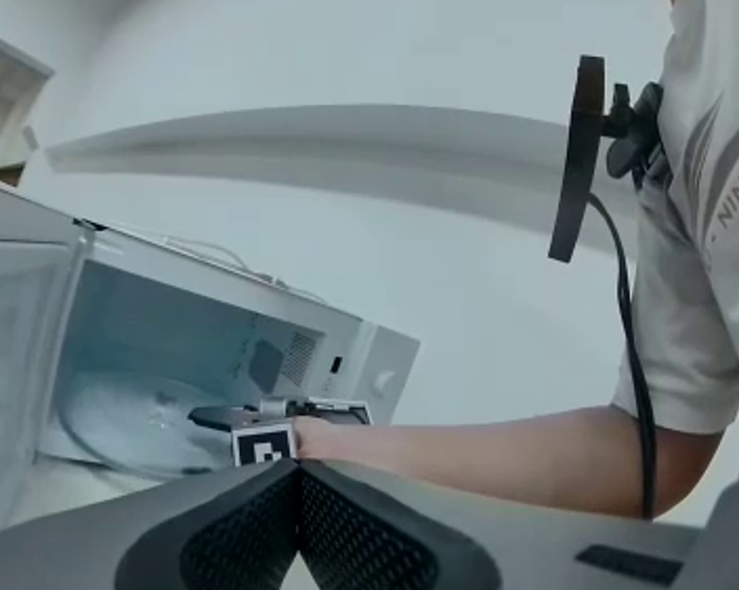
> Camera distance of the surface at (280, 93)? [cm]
75.9 centimeters
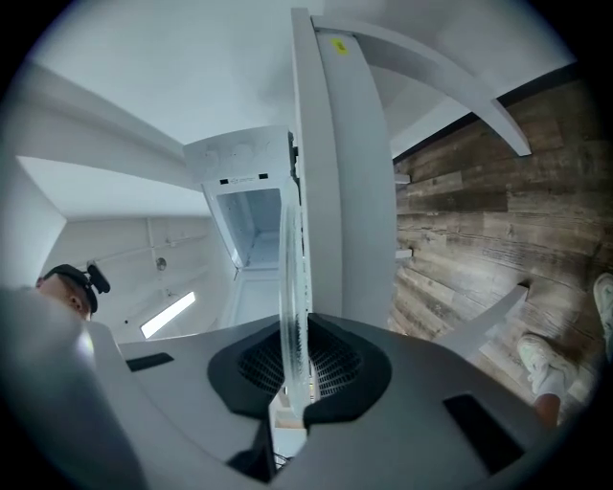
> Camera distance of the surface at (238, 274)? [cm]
49.8 centimeters
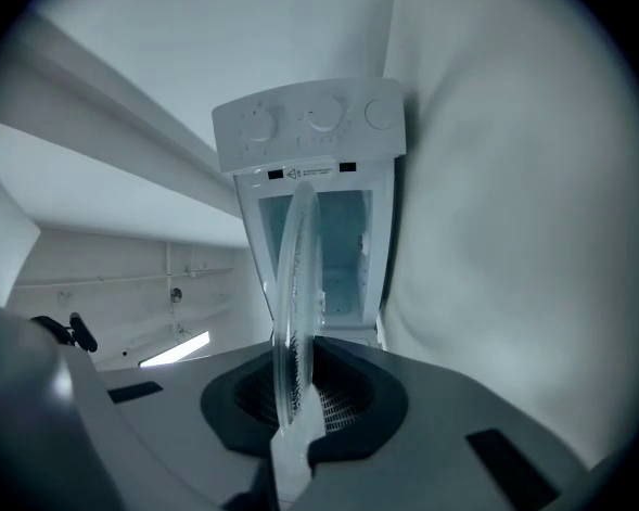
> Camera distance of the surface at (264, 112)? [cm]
15.3 centimeters
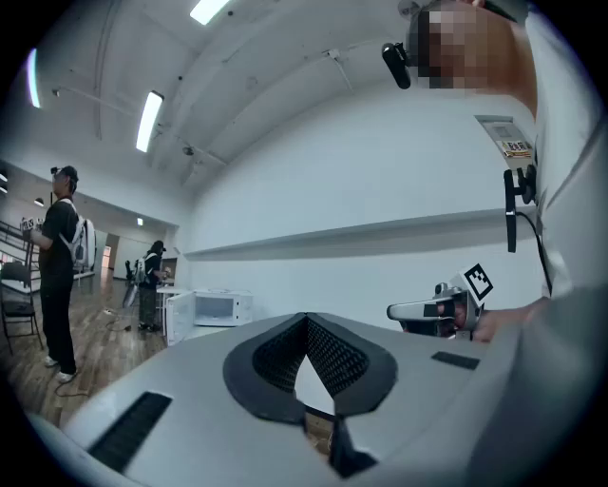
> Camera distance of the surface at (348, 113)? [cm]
104.2 centimeters
